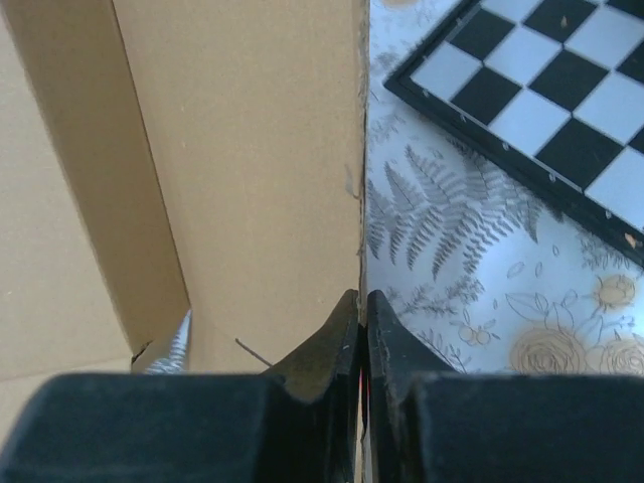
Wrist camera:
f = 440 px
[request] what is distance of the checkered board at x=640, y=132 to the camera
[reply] about 9.0in
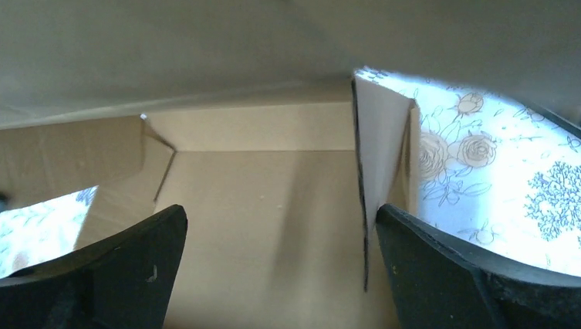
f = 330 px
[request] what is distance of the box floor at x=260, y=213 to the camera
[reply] about 11.7in
